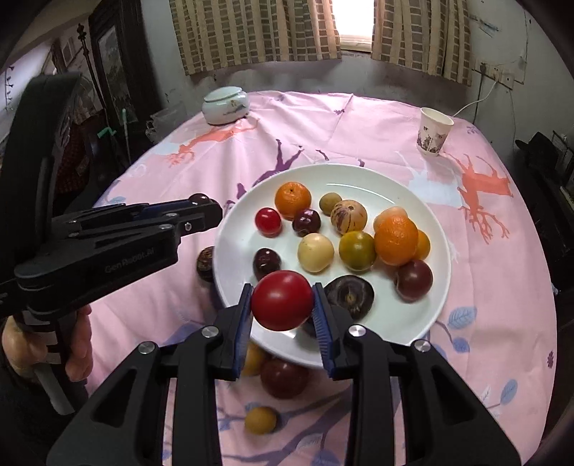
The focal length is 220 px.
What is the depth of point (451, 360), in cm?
14.4
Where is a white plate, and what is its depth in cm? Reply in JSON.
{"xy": [401, 322], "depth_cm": 17.4}
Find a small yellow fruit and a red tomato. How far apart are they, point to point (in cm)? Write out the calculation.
Small yellow fruit: pixel (262, 418), depth ~ 13.2 cm
Red tomato: pixel (282, 300), depth ~ 10.0 cm
Offset across the image ~ 11.9 cm
Depth offset = 13.2 - 10.0 = 3.2 cm
Total distance = sqrt(offset across the image**2 + depth offset**2) = sqrt(11.9**2 + 3.2**2) = 12.3 cm
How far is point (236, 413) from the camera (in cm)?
14.5
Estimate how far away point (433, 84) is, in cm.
67.6
